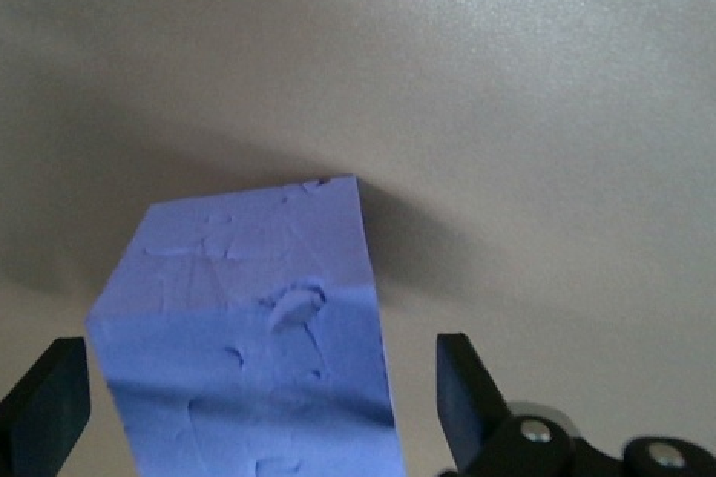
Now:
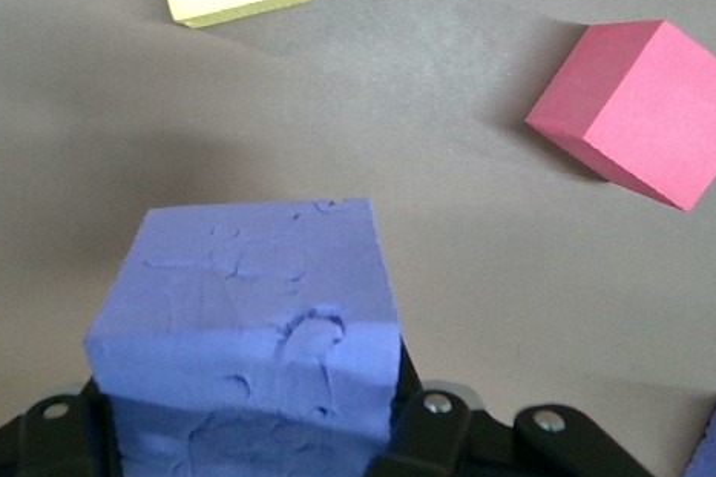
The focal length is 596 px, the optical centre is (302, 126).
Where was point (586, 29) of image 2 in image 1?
out of view
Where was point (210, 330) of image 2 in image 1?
moved
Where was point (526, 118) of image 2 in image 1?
out of view
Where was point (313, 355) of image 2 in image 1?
moved
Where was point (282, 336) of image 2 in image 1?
moved
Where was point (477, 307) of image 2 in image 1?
[677, 363]
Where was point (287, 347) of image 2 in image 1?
moved
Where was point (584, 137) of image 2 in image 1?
out of view
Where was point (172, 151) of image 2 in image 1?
[220, 42]
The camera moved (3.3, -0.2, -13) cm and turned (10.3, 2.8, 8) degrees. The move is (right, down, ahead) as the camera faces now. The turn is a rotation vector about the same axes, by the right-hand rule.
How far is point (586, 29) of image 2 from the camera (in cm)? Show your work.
Same point in image 1: out of view, so can't triangulate
Estimated depth ≈ 29.7 cm
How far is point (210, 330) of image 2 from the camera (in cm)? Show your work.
Same point in image 1: it moved, so can't triangulate
Estimated depth ≈ 11.2 cm
